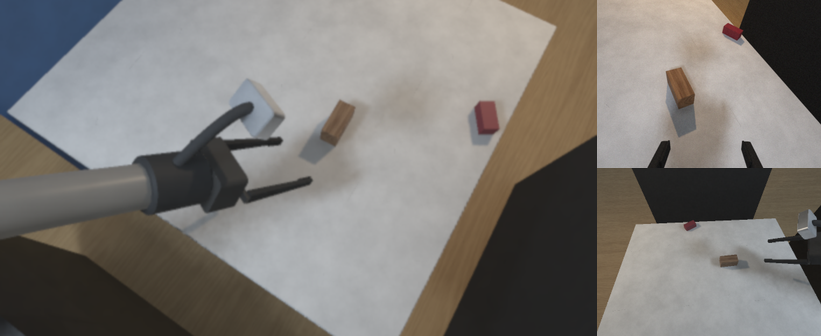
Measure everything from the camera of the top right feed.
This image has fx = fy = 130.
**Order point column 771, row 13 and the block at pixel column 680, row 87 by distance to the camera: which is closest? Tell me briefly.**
the block at pixel column 680, row 87

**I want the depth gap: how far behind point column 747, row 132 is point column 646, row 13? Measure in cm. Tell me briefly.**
Point column 646, row 13 is 17.8 centimeters farther back.

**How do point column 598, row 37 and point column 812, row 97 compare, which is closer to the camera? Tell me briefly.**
Point column 598, row 37, by the look of it.

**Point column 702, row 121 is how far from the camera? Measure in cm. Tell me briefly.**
Maybe 24.8 centimeters.

